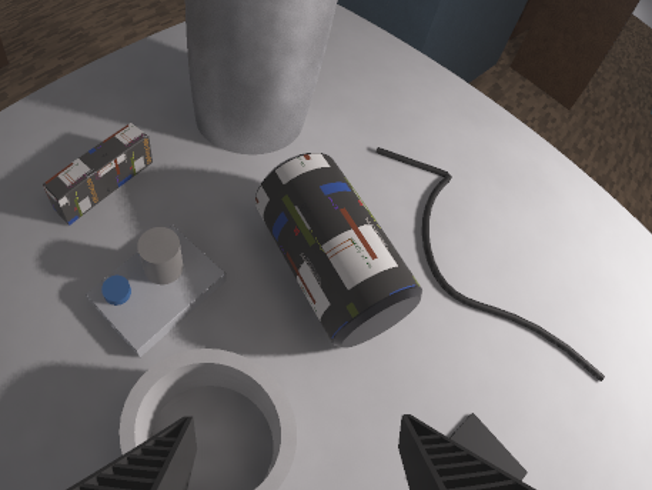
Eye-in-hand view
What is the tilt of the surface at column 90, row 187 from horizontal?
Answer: about 89 deg
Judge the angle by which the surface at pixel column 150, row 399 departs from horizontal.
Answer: about 89 deg
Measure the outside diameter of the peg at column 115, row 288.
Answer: about 19 millimeters
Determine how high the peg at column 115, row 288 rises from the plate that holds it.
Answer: about 6 millimeters
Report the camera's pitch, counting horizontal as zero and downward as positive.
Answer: about 55 deg
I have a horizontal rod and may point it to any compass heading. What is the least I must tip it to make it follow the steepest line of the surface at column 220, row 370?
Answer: about 89 deg
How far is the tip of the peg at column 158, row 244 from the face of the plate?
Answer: about 28 millimeters
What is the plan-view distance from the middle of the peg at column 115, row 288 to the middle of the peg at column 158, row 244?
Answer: about 36 millimeters
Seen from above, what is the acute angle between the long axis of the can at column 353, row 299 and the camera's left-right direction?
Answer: about 61 deg
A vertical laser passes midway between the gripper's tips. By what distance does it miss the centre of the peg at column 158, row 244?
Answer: about 148 millimeters
